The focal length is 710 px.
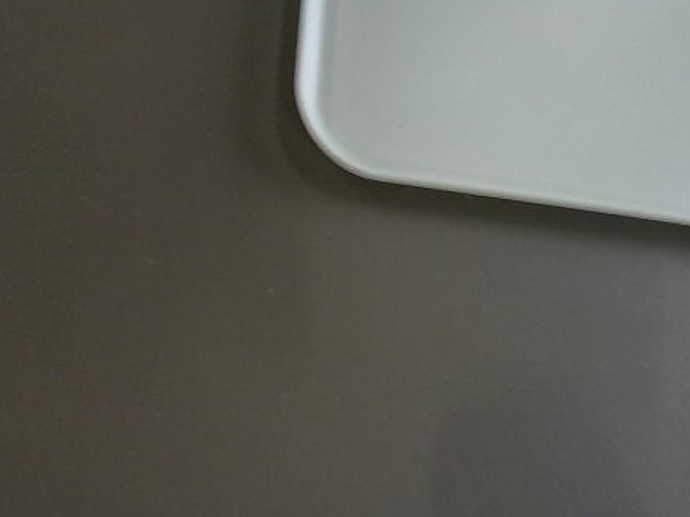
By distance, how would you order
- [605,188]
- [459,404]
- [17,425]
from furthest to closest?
[605,188] > [459,404] > [17,425]

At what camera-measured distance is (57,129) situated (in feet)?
0.891

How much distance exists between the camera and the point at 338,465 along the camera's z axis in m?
0.269

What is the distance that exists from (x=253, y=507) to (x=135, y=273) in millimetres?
96

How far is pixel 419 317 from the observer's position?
28.2 centimetres

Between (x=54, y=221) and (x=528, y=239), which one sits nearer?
(x=54, y=221)

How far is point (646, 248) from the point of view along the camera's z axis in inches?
11.91

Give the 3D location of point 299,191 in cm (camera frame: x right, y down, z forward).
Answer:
(-1.8, -2.6, 28.2)

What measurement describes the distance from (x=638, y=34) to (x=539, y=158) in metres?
0.081

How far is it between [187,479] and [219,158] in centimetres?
12.0

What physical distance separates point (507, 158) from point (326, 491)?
152 mm

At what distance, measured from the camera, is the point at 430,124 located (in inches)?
11.58

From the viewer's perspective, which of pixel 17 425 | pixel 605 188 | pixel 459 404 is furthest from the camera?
pixel 605 188

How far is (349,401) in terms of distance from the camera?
0.273 m

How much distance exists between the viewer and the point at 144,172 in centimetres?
27.4

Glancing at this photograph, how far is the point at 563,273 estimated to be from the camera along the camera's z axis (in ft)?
0.967

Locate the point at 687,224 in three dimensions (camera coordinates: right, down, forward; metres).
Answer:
(0.148, -0.015, 0.299)

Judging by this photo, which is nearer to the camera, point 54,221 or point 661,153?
point 54,221

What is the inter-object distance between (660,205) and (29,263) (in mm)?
256

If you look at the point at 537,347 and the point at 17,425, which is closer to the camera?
the point at 17,425

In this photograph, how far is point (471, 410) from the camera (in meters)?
0.280

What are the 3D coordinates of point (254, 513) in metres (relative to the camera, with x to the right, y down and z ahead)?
(-0.032, 0.092, 0.262)

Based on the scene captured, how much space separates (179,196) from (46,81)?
66 millimetres
